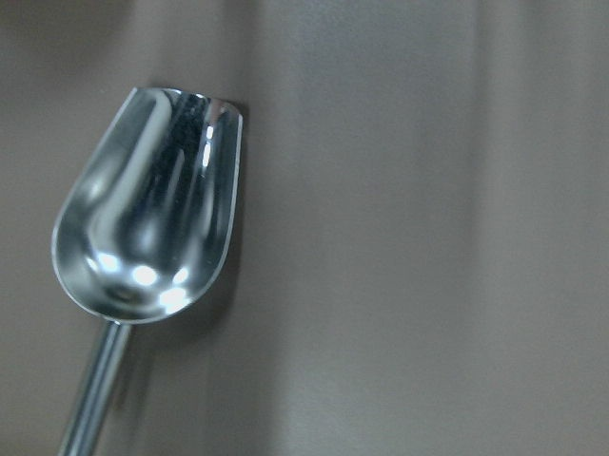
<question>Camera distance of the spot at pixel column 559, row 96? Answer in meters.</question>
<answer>0.271 metres.</answer>
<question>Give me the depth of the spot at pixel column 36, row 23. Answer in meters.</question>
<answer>0.293 metres.</answer>
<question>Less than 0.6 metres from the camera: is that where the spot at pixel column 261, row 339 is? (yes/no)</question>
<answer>Yes.</answer>
